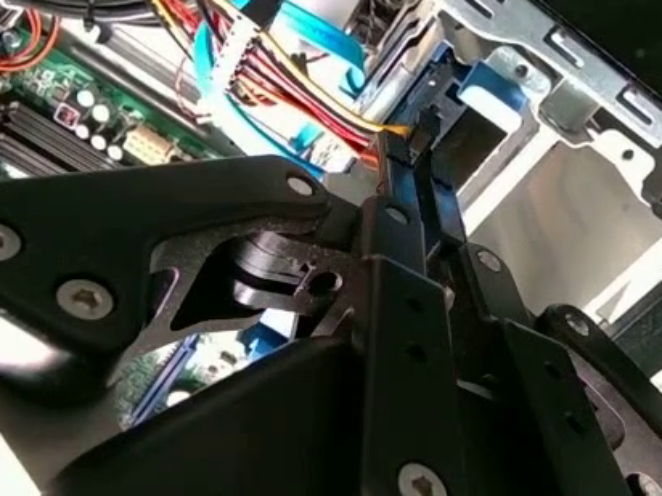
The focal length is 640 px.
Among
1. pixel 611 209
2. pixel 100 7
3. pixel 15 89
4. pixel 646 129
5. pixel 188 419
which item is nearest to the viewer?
pixel 188 419

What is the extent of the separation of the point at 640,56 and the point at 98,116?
256 mm

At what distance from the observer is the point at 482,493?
0.079 m

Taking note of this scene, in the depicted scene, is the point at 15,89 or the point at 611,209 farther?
the point at 15,89

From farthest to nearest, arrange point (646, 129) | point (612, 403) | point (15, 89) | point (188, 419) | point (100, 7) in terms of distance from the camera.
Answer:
point (15, 89)
point (100, 7)
point (646, 129)
point (612, 403)
point (188, 419)

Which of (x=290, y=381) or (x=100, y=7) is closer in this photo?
(x=290, y=381)

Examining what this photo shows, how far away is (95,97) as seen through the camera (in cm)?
31.4

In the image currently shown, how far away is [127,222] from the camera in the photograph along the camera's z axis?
0.088 meters

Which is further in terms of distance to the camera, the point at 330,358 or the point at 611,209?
the point at 611,209

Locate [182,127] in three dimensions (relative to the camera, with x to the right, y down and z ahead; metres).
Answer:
(-0.075, -0.062, 0.326)

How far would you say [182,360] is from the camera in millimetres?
396

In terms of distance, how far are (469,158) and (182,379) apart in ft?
0.960

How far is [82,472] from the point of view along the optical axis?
2.47 inches

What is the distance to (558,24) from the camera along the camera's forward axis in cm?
13.3

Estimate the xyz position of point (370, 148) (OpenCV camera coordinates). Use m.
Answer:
(0.011, -0.027, 0.170)

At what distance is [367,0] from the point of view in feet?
0.850

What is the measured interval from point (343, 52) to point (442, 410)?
0.150 meters

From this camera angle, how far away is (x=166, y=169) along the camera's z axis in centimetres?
10.0

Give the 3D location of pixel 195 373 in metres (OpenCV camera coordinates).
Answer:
(-0.084, 0.078, 0.403)

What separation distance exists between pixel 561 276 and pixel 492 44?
0.379 feet

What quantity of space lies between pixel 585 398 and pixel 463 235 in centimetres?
4.8

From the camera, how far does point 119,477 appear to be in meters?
0.063

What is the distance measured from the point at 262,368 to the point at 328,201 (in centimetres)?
4.3
